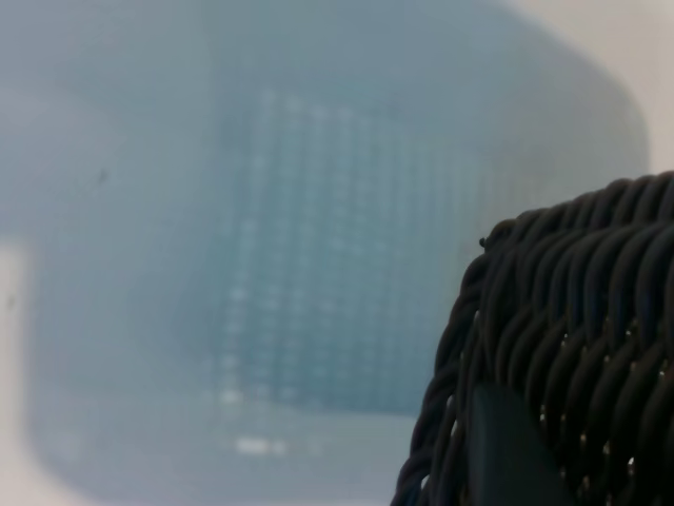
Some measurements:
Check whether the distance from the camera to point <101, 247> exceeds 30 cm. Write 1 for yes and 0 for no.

0

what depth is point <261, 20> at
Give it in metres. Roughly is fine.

~0.23 m

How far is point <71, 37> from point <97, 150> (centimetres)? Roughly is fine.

~4 cm

